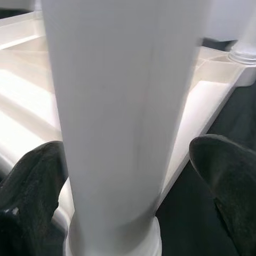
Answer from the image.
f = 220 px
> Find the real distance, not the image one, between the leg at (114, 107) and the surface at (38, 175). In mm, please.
It comes to 32 mm.
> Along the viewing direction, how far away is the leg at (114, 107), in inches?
It's 2.4 in away.
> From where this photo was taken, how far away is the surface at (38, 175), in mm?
Around 66 mm.
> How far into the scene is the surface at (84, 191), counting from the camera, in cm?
I'd estimate 8.0 cm.
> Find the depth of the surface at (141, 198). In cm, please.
Depth: 8.4 cm.
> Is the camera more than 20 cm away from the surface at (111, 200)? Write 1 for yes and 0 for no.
0
